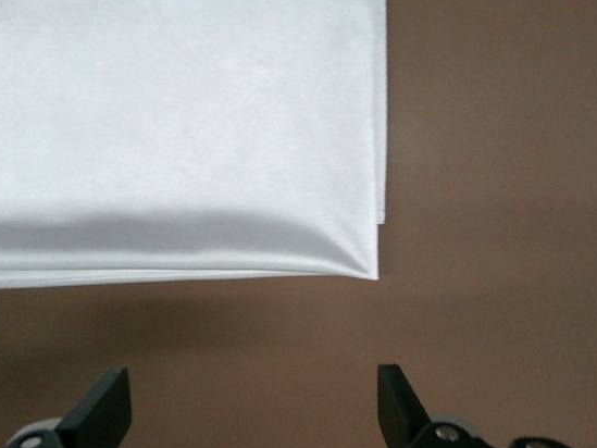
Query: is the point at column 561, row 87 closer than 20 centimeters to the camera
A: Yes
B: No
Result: B: No
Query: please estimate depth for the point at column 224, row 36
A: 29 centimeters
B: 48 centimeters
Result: A: 29 centimeters
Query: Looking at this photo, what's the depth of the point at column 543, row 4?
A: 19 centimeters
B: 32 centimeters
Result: B: 32 centimeters
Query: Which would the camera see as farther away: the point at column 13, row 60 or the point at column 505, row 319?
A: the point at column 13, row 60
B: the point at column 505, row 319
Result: B: the point at column 505, row 319
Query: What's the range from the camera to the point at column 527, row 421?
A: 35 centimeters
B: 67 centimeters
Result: A: 35 centimeters
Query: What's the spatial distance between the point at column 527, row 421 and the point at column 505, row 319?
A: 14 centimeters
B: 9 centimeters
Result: B: 9 centimeters
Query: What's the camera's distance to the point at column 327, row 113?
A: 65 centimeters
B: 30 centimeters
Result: B: 30 centimeters
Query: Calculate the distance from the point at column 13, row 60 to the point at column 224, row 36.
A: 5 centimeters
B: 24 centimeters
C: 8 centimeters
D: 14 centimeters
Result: D: 14 centimeters
